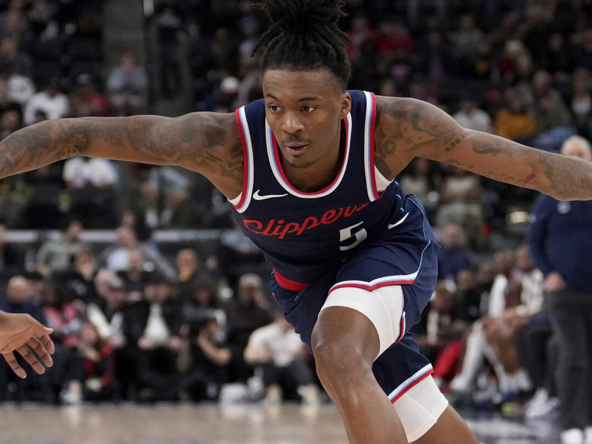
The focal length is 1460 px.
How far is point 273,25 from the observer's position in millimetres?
3938

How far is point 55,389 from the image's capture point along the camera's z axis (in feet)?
49.3

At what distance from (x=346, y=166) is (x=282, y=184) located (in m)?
0.18

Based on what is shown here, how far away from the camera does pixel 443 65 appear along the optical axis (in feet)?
63.0

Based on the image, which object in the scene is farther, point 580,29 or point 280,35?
point 580,29

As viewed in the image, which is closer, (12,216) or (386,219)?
(386,219)

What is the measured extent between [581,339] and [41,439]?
4.00 meters

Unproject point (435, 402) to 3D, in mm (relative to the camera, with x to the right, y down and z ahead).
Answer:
(385, 499, 4043)

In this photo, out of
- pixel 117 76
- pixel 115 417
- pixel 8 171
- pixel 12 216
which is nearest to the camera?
pixel 8 171

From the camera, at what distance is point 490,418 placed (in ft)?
43.8

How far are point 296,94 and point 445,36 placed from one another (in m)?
16.2

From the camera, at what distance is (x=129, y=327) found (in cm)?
1490

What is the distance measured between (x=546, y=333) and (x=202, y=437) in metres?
3.40

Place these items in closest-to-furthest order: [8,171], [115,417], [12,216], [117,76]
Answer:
[8,171], [115,417], [12,216], [117,76]

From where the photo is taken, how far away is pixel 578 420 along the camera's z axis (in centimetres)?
980

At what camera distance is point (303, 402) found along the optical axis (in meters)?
15.3

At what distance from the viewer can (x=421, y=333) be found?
50.8 ft

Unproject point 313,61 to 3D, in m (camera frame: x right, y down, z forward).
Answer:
(0.04, -0.41, 3.78)

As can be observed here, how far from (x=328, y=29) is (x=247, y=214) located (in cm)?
55

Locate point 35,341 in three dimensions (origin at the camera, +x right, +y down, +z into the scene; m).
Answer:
(-0.71, 0.33, 3.94)

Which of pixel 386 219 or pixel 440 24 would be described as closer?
pixel 386 219

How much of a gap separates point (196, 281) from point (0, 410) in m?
2.45

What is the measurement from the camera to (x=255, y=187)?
12.9 feet
